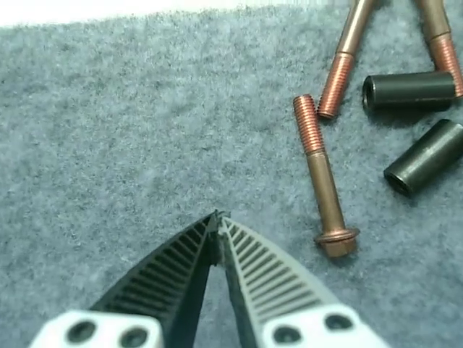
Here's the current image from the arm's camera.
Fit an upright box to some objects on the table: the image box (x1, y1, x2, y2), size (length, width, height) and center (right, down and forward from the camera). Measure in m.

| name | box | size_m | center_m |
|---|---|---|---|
| copper flange bolt | [293, 94, 359, 257] | [0.074, 0.016, 0.016] | [0.042, -0.001, 0.150] |

